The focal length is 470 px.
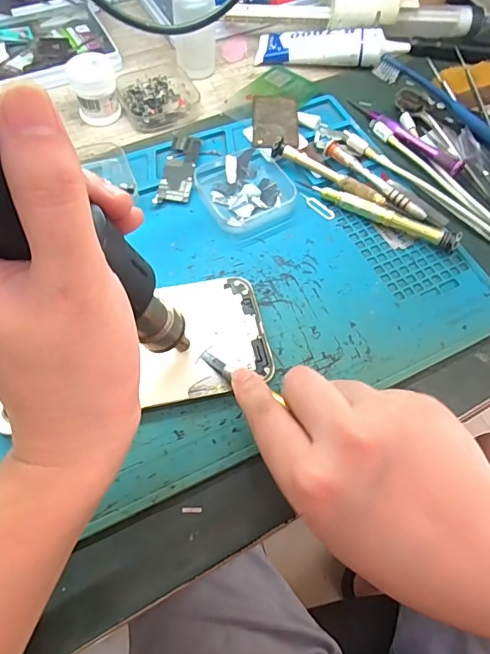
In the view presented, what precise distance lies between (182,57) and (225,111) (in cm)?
6.9

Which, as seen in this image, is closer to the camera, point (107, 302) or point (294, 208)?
point (107, 302)

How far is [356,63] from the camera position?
1.391 ft

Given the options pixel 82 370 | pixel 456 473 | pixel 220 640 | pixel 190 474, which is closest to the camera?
pixel 82 370

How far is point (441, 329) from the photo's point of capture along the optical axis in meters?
0.306

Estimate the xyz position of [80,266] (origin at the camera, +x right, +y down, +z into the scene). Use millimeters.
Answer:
(-52, -19, 148)

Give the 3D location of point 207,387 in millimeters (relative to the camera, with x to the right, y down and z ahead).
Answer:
(-22, 35, 273)

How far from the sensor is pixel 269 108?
1.282ft

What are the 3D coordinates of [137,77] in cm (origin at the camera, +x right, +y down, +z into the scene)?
(-9.5, -21.8, 41.1)

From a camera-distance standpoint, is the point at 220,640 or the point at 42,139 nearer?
the point at 42,139

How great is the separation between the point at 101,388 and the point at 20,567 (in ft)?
0.224

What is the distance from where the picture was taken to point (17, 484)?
0.165 m

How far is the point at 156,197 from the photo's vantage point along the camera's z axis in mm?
342

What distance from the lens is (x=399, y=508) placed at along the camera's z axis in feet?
0.581

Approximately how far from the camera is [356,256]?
0.332m

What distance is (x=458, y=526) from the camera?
0.573ft

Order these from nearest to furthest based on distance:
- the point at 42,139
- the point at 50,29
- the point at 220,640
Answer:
1. the point at 42,139
2. the point at 220,640
3. the point at 50,29

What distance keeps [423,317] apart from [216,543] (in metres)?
0.190

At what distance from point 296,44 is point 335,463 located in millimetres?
399

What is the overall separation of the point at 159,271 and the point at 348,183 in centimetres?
15.7

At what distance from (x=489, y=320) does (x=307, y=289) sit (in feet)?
0.396

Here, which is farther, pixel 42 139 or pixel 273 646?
pixel 273 646

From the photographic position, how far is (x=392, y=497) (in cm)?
17.8
